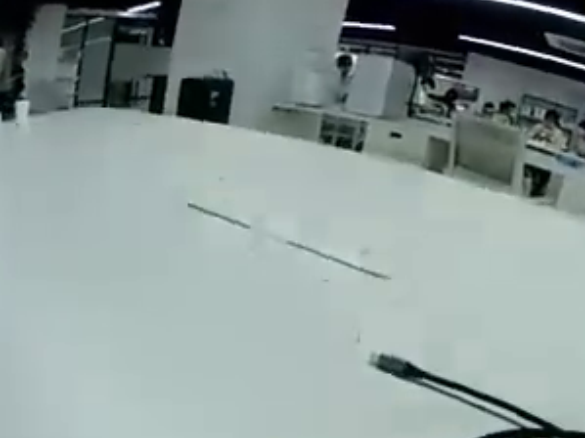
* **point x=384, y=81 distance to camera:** 8 ft
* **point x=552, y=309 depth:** 1 ft
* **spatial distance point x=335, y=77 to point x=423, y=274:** 9 ft
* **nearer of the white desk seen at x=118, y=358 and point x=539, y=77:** the white desk seen at x=118, y=358
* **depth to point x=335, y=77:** 9 ft
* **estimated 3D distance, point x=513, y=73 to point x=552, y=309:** 17 ft
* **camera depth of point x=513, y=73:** 15 ft
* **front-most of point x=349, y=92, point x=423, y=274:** point x=423, y=274
